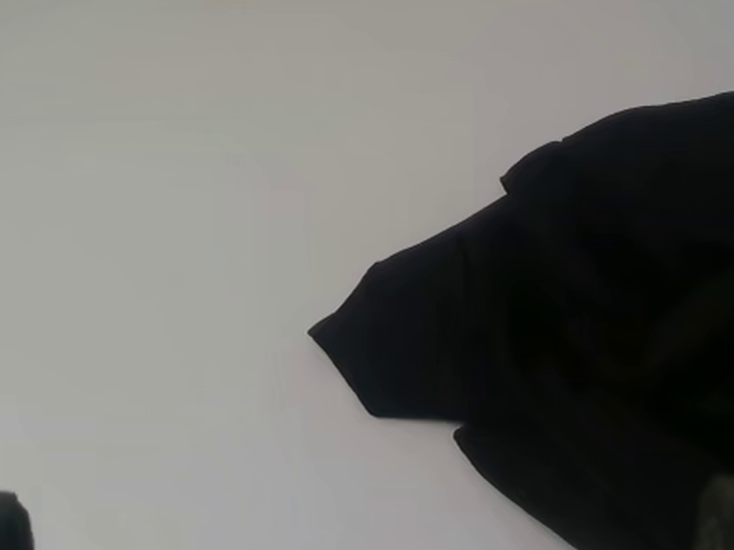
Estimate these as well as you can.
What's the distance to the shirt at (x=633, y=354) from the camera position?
40 centimetres
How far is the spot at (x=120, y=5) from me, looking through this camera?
61 centimetres
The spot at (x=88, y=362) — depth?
45 centimetres
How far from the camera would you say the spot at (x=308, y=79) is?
57 centimetres
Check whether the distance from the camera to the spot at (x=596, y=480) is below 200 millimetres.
no
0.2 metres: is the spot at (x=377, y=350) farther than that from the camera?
yes
